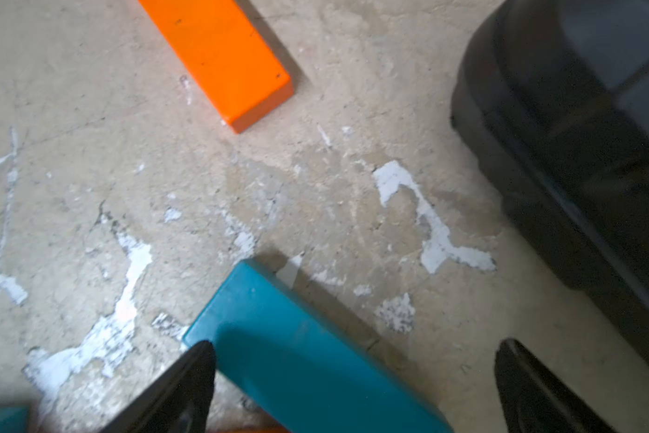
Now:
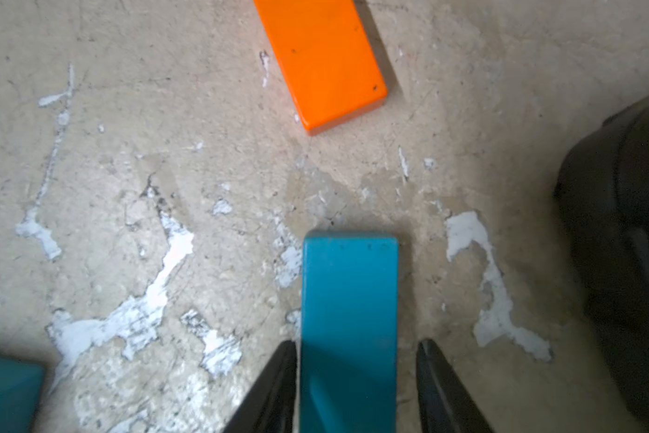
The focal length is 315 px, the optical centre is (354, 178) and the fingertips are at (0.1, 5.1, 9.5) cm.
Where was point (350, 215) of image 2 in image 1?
[288, 191]
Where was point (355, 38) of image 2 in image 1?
[252, 42]
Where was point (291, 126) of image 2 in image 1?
[220, 130]
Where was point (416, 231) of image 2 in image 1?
[349, 189]
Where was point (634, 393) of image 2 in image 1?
[563, 268]
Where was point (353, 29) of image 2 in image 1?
[249, 35]
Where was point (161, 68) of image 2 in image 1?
[96, 112]
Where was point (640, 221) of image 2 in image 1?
[494, 107]
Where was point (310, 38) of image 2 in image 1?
[215, 51]
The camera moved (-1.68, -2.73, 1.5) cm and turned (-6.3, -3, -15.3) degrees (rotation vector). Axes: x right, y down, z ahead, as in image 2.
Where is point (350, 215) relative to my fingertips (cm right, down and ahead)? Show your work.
In image 1: (288, 191)
Lens distortion: small
Without the rotation = (288, 191) rotated by (6.3, 3, 15.3) degrees = (308, 141)
Parallax in y = 141 - 215 = -74 px
Pixels from centre = 141 - 178 = -37 px
Depth = (focal length × move down - pixels from centre × move ahead) / parallax = (315 × (-2.73) - (-37) × 1.5) / (-74) = (-859.95 - (-55.5)) / (-74) = -804.45 / (-74) = 10.9 cm
Right of the camera = (x - centre x) × depth / focal length = (350 - 354) × 10.9 / 315 = -0.1 cm
Down from the camera = (y - centre y) × depth / focal length = (215 - 178) × 10.9 / 315 = 1.3 cm
Offset = (right, down, depth) - fingertips = (-0.1, 1.3, 10.9) - (0.1, 5.1, 9.5) = (-0.2, -3.8, 1.4) cm
If I closed now, would that point be between the fingertips? no
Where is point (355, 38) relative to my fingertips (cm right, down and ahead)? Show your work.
In image 1: (252, 42)
Lens distortion: small
Without the rotation = (252, 42) rotated by (6.3, 3, 15.3) degrees = (310, -20)
Parallax in y = -20 - 38 = -58 px
Pixels from centre = -20 - 178 = -198 px
Depth = (focal length × move down - pixels from centre × move ahead) / parallax = (315 × (-2.73) - (-198) × 1.5) / (-58) = (-859.95 - (-297)) / (-58) = -562.95 / (-58) = 9.7 cm
Right of the camera ≈ 0.0 cm
Down from the camera ≈ -4.0 cm
Offset = (right, down, depth) - fingertips = (0.0, -4.0, 9.7) - (0.1, 5.1, 9.5) = (-0.1, -9.1, 0.2) cm
If I closed now, would that point be between the fingertips? no
